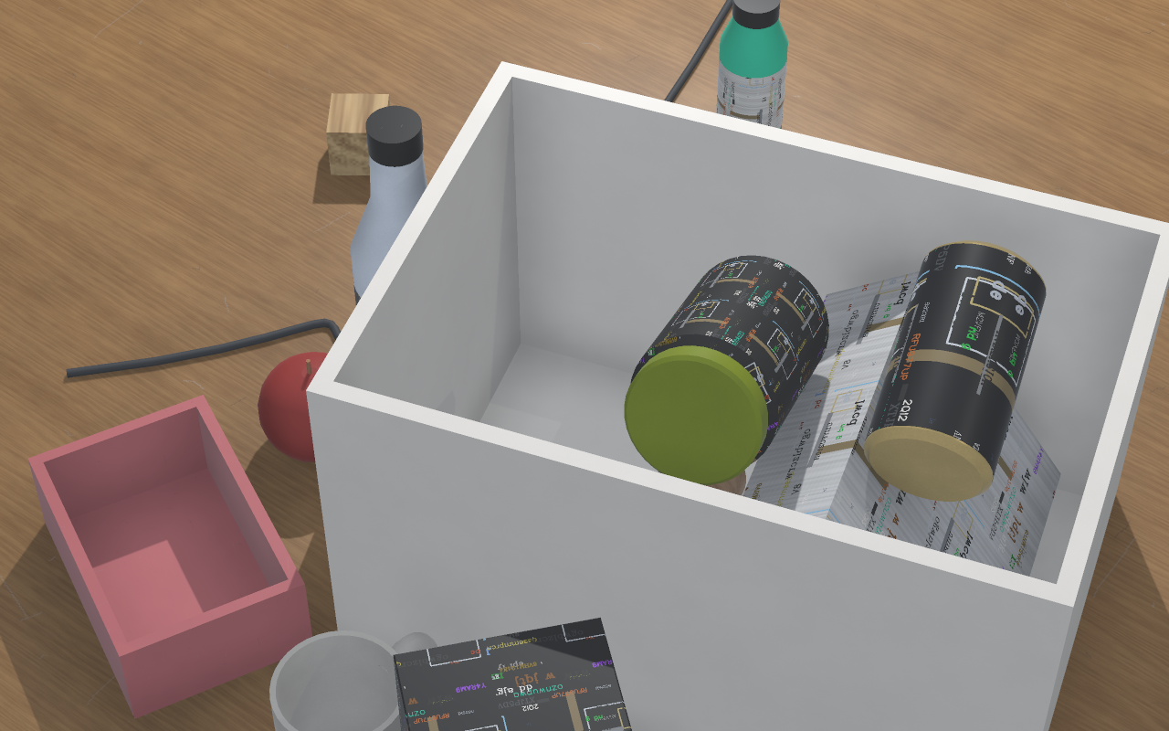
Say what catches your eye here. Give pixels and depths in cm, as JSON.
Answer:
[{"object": "bin", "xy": [171, 555], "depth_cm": 139.2}, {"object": "cube", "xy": [351, 132], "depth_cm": 158.0}]

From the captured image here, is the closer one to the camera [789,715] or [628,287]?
[789,715]

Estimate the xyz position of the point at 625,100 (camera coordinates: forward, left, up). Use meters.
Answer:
(1.327, -0.022, 0.144)

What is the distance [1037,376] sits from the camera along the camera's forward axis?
1.362 meters

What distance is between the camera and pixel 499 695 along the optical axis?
112.8cm

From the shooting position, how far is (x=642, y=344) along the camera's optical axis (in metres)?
1.462

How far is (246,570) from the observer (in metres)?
1.384

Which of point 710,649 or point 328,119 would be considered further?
point 328,119

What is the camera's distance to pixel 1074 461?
4.597ft

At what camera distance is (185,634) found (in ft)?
4.235

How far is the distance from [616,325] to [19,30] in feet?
1.735

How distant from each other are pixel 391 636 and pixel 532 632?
0.186m

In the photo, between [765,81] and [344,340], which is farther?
[765,81]

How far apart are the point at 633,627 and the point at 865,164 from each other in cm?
27.7

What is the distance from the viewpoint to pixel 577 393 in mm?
1474

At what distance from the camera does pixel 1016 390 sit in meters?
1.223

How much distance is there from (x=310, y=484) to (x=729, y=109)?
38.5cm

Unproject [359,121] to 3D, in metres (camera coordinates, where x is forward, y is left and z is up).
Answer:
(1.586, 0.147, 0.159)
